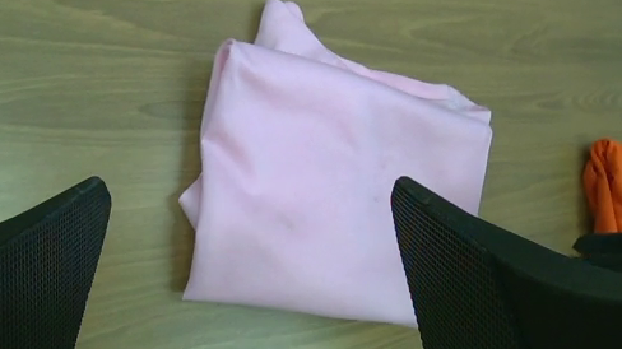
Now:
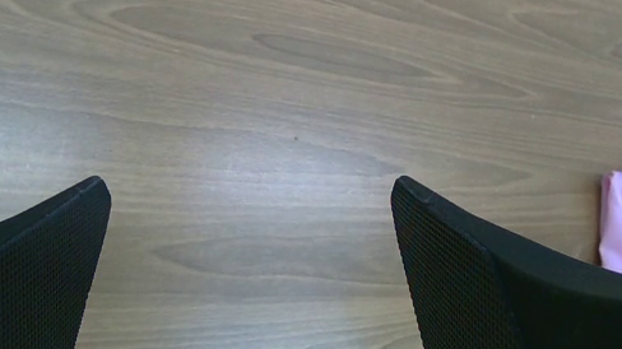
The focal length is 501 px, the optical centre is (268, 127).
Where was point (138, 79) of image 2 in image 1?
[18, 179]
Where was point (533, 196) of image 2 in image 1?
hidden
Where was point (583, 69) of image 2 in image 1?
[485, 72]
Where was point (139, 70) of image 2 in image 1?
[18, 169]
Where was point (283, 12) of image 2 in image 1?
[168, 76]
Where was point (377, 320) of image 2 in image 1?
out of view
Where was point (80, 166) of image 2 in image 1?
out of view
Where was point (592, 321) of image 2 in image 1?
on the gripper
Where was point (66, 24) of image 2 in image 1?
out of view
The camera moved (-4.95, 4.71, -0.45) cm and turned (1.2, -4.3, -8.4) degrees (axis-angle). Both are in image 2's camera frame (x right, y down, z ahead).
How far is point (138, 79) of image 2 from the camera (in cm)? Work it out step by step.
Match in image 1: (18, 179)
Lens distortion: small
Without the rotation = (18, 179) rotated by (-1.2, 4.3, 8.4) degrees = (57, 154)
Parallax in x = 57 - 138 = -81 px
Pixels from centre = 57 - 268 = -211 px
Depth = (focal length × move right - pixels from centre × move ahead) / parallax = (501 × (-4.95) - (-211) × (-0.45)) / (-81) = (-2479.95 - 94.95) / (-81) = -2574.9 / (-81) = 31.8 cm
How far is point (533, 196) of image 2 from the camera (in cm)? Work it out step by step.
Match in image 1: hidden, so can't triangulate
Estimated depth ≈ 42.7 cm
